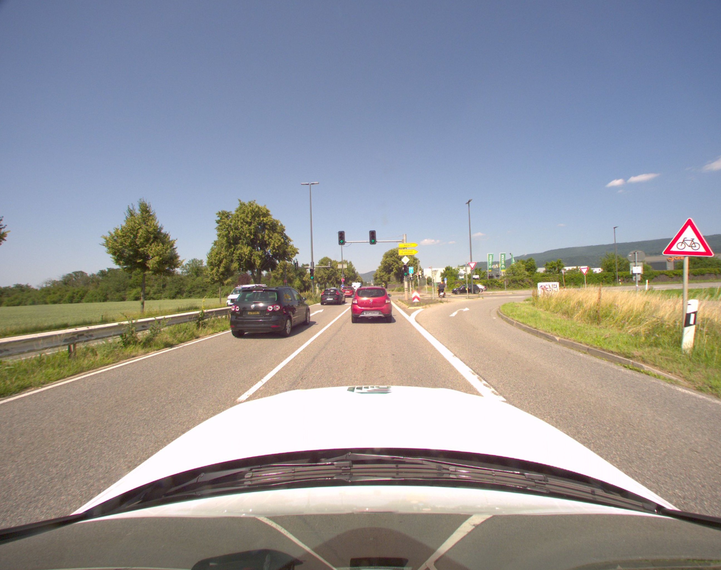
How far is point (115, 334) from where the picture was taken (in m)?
6.27

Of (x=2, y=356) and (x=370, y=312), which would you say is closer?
(x=2, y=356)

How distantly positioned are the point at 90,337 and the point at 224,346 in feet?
8.43

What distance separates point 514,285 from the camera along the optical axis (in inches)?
2024

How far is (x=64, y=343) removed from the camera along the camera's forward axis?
523cm

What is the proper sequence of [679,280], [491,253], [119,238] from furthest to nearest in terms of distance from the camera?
[491,253], [679,280], [119,238]

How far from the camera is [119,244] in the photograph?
74.6 feet

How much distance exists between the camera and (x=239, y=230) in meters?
43.8

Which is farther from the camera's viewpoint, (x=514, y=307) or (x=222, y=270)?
(x=222, y=270)

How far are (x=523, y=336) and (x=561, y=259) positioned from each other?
268 feet

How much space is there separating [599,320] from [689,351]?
4.41 metres

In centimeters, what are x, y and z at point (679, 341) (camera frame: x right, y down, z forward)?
(562, 102, 483)

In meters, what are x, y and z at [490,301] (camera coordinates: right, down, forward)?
(10.35, 1.52, 22.40)

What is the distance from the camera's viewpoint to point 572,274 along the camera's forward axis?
49119 millimetres

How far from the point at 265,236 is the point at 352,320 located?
38.0 meters

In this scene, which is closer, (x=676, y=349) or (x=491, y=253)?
(x=676, y=349)

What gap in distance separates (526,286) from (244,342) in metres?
54.8

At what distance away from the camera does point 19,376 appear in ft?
14.3

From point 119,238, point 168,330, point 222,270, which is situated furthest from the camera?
point 222,270

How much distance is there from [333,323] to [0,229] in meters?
18.7

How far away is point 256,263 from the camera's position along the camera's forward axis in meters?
43.3

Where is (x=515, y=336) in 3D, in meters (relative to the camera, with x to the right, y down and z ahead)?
(4.35, 1.53, 7.85)

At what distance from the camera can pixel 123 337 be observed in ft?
21.6
